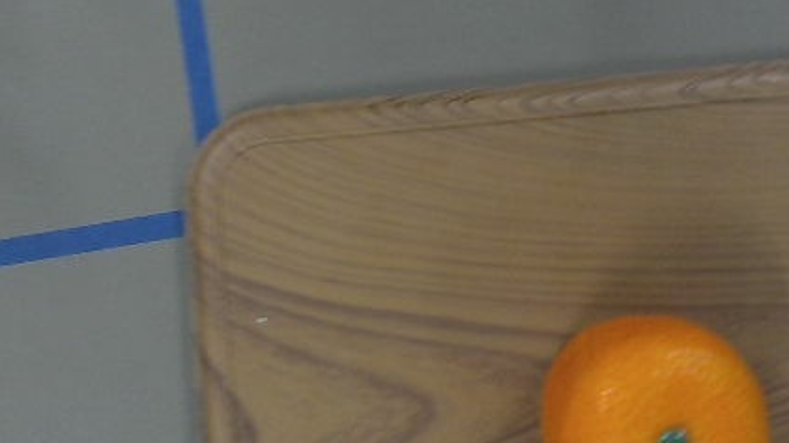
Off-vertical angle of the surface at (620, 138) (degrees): 89 deg
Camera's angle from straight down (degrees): 1 deg
